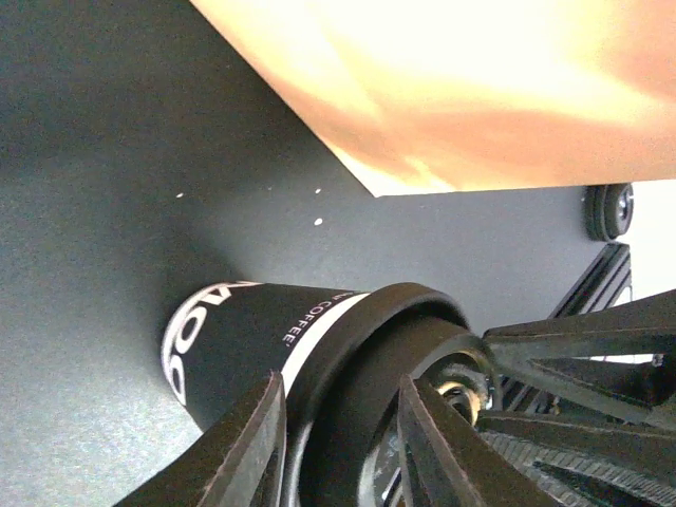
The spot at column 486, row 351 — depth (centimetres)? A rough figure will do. 12 cm.
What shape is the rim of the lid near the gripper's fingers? Round
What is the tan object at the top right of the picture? Something like brown paper
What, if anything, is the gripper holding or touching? The gripper's fingers are around the lid end of a dark paper coffee cup.
